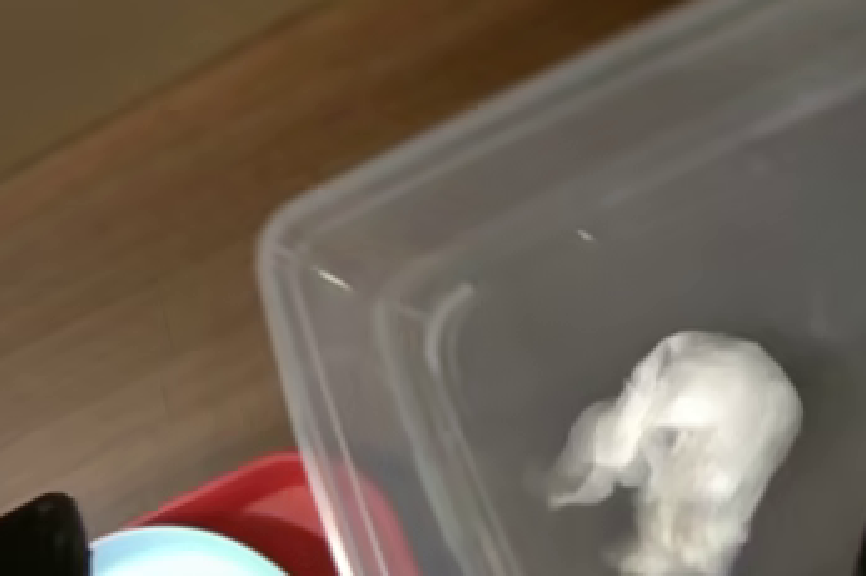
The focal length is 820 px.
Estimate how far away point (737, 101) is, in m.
0.323
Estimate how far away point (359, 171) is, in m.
0.256
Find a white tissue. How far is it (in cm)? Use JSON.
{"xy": [687, 442], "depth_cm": 27.2}
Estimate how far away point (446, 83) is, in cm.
37.7
